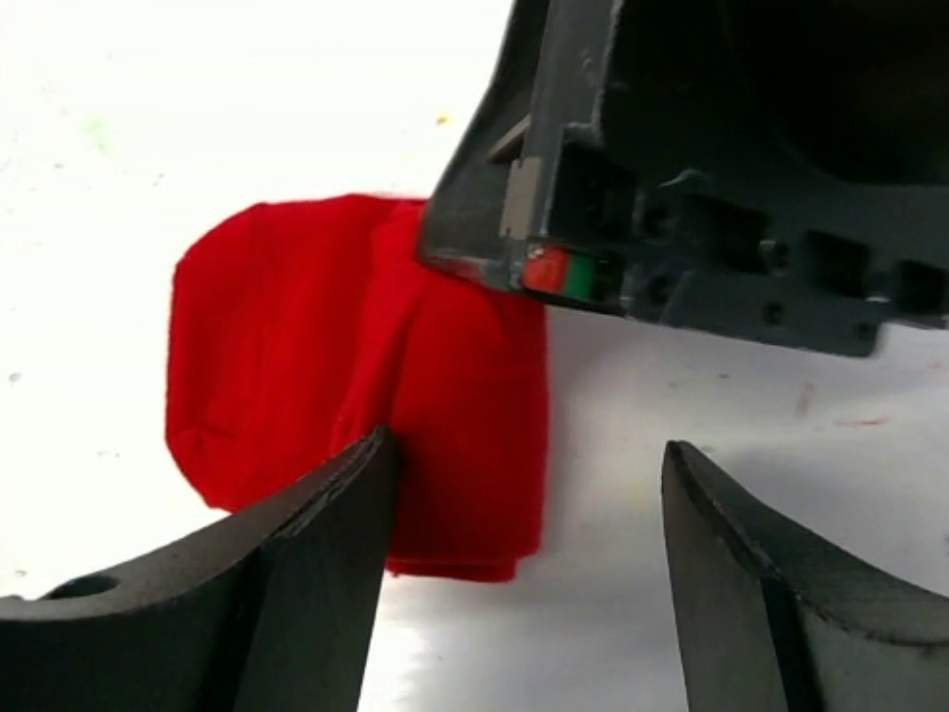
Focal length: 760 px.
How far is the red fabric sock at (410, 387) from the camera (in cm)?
16.9
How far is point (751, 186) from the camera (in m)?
0.09
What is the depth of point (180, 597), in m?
0.07
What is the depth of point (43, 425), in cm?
18.8
